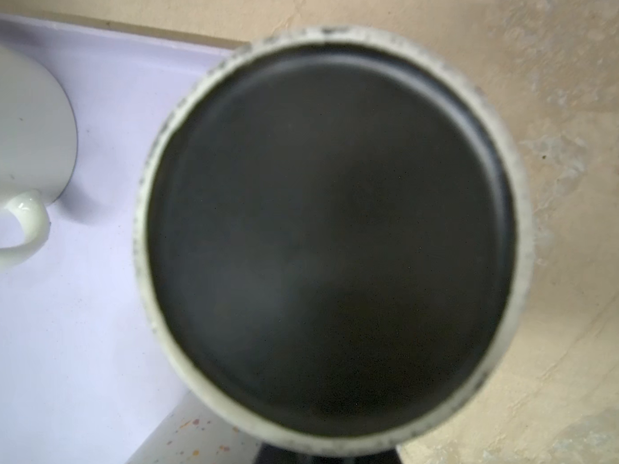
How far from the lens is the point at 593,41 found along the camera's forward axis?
0.432 feet

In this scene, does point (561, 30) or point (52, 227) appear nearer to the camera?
point (561, 30)

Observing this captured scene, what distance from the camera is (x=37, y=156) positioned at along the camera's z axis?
0.517ft

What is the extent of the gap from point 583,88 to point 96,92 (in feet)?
0.801

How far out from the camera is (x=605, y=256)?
0.137 m

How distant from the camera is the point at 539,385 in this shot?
147 millimetres

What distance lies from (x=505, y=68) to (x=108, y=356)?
0.841ft

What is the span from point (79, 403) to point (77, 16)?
207 mm

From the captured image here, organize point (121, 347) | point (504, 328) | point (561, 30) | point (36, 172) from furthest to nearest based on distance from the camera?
point (121, 347)
point (36, 172)
point (561, 30)
point (504, 328)

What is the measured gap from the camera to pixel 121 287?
177 mm

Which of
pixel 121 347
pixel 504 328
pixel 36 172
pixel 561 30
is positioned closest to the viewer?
pixel 504 328

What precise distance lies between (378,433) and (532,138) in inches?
5.75

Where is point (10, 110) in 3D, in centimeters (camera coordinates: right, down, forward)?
(-13.5, -5.1, 14.5)

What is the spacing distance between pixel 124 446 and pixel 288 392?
0.184 meters

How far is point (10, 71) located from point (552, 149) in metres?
0.257

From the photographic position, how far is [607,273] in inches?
5.42

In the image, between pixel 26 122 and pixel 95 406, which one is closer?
pixel 26 122

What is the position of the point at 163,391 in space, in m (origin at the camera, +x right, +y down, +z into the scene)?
(-0.084, 0.087, 0.178)

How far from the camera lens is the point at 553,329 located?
0.471ft

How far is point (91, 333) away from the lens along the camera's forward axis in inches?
7.19

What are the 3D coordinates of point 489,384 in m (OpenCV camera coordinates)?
(0.094, 0.075, 0.151)

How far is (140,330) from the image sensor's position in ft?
0.582

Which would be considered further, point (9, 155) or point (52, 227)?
point (52, 227)
